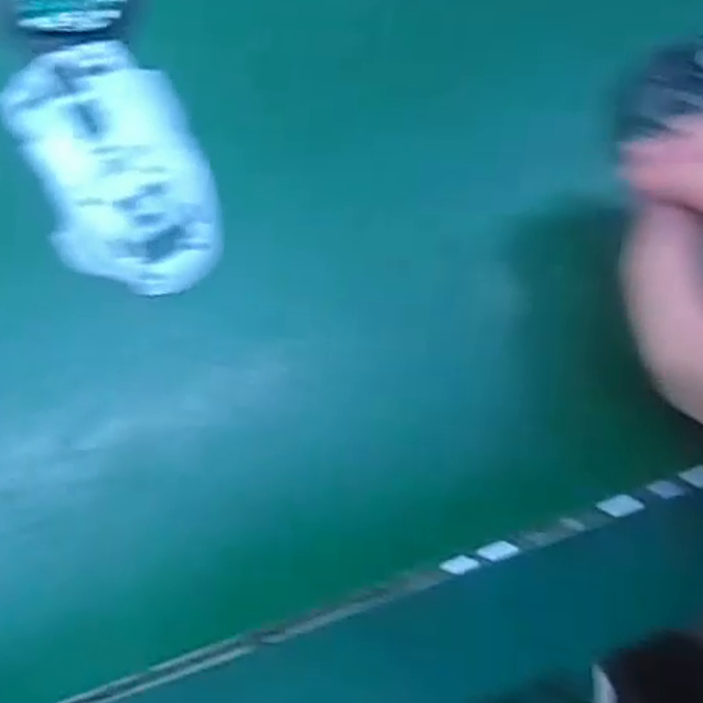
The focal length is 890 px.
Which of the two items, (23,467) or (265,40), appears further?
(265,40)

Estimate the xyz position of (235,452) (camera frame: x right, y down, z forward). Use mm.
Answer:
(-52, 44, 390)

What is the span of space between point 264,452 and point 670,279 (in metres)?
0.175

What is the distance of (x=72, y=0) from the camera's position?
379 mm

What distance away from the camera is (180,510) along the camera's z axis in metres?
0.381

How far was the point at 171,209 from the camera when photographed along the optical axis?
0.363 metres

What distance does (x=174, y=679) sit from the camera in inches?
14.20

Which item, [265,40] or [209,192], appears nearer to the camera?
[209,192]

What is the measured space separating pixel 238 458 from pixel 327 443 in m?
0.040

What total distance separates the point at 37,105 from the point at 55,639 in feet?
0.729

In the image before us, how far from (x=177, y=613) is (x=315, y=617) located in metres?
0.058

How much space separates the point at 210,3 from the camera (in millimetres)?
401

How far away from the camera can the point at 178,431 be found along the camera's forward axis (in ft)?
1.259

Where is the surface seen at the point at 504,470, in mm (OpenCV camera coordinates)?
(63, 50, 400)

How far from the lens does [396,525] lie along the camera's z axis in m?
0.395

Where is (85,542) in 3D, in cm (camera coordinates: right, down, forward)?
(-11.3, 8.1, 36.8)

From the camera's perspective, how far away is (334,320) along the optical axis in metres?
0.406

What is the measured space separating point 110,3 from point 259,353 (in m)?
0.171

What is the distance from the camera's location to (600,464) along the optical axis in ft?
1.323

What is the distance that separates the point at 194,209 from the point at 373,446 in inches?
5.10
